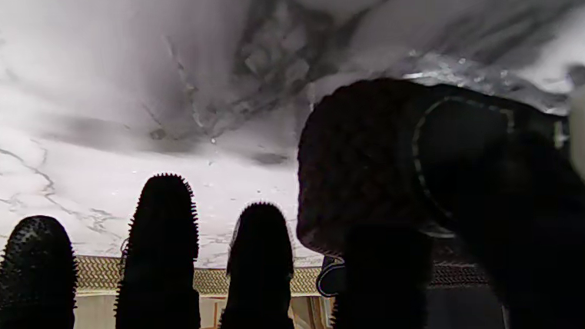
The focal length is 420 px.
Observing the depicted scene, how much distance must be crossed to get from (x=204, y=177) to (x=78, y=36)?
0.095m

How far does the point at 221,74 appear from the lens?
0.101 metres

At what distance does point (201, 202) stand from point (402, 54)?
13.4 cm

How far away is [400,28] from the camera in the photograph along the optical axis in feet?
0.298

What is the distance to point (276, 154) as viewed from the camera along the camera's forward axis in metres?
0.152

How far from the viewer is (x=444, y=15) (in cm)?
8.9

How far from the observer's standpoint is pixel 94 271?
14.02 inches

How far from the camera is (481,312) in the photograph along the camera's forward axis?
1.657ft

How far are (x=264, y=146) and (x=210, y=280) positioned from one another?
14.41 inches

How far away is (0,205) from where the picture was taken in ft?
0.630

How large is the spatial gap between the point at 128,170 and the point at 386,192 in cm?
10.5

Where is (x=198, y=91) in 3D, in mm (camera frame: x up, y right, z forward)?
(19, -24, 108)

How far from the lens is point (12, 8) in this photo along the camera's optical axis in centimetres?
7.4

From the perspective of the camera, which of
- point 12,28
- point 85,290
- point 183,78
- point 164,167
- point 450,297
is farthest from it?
point 450,297

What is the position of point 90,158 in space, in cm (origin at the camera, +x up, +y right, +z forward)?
(0.2, -7.3, 14.3)

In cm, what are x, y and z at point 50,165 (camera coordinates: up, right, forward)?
(0.0, -9.1, 14.7)

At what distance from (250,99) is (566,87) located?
80 mm

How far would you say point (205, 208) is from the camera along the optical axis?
0.717ft

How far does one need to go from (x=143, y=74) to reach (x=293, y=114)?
44mm

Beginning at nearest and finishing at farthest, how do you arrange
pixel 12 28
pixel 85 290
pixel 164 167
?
1. pixel 12 28
2. pixel 164 167
3. pixel 85 290

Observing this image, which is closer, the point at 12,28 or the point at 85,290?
the point at 12,28

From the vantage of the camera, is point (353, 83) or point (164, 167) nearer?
point (353, 83)

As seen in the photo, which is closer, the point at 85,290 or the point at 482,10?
the point at 482,10
